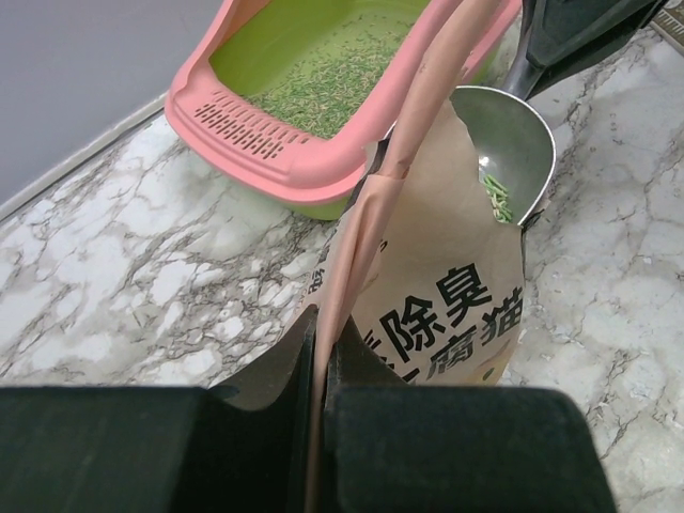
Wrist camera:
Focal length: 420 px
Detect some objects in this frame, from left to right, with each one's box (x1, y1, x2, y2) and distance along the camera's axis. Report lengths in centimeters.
1. pink green litter box: [165, 0, 520, 220], 53.5 cm
2. green pellet litter: [245, 13, 411, 139], 52.3 cm
3. green pellet litter: [483, 174, 513, 223], 22.6 cm

